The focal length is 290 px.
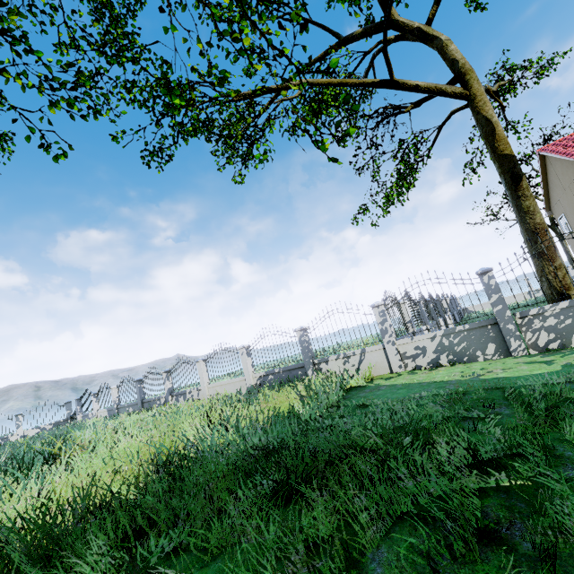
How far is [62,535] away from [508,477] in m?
4.71

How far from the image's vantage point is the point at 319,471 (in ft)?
10.9

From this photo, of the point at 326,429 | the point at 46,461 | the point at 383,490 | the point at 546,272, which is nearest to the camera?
the point at 383,490

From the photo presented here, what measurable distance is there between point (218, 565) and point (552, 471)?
2.92m

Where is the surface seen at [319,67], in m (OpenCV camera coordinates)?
(2.25, -15.08, 19.73)

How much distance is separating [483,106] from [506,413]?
1678cm

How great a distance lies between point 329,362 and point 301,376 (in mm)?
1395

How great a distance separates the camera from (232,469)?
378 centimetres

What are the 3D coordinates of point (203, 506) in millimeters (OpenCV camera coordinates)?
(-1039, 2716, 3555)

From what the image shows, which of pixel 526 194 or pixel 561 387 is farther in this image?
pixel 526 194

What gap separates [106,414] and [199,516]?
22560 mm

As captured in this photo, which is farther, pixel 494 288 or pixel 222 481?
pixel 494 288

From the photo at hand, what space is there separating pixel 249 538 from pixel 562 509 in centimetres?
229

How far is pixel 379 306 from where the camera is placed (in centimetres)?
948

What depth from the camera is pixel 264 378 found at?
1236 cm

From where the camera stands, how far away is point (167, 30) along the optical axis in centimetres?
570

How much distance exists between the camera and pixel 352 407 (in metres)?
6.31

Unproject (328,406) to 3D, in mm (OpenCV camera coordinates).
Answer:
(1012, 2904, 6961)

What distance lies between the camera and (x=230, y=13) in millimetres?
18297

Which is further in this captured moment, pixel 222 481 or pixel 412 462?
pixel 222 481

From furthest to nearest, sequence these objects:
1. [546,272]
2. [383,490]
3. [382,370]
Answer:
[546,272], [382,370], [383,490]

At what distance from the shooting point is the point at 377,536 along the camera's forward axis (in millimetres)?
2211

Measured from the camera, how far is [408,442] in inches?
141
